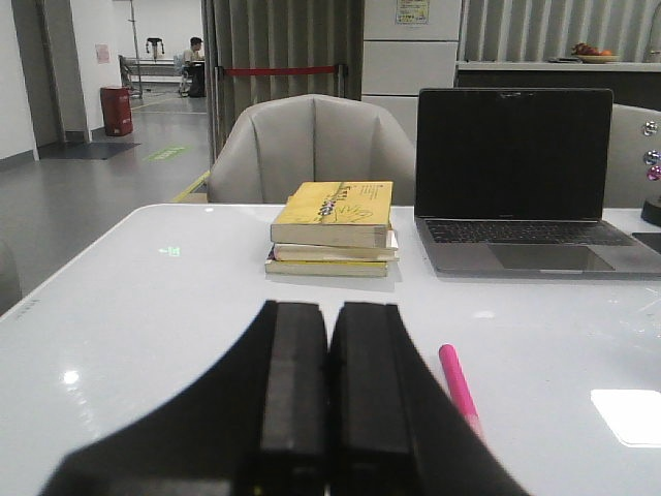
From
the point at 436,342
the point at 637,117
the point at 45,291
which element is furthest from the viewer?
the point at 637,117

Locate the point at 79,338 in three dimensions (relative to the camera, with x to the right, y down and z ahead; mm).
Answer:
(-243, 109, 493)

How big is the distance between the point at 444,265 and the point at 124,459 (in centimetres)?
60.2

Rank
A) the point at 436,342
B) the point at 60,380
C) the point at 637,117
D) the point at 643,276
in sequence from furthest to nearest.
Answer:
the point at 637,117
the point at 643,276
the point at 436,342
the point at 60,380

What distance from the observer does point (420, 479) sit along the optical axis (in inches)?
2.62

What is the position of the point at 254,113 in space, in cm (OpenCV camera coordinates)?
(-17.6, -25.7, 116.4)

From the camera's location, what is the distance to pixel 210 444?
6.7cm

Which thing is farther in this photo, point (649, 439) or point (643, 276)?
point (643, 276)

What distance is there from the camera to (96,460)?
0.202 ft

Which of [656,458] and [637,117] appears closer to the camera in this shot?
[656,458]

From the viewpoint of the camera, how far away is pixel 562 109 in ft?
2.600

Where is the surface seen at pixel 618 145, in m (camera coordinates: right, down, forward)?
(0.601, -0.167, 1.071)

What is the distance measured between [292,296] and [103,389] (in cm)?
22.1

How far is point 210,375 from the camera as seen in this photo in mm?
85

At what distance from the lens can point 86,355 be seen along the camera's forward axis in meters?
0.465

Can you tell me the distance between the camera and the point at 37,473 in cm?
33.5

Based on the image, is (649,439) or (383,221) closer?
(649,439)

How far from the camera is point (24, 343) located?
1.581ft

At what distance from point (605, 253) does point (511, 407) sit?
372 millimetres

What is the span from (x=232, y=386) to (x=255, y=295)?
1.660ft

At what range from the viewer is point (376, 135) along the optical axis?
45.67 inches

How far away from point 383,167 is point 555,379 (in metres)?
0.754

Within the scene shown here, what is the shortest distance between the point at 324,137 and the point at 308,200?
48.9cm
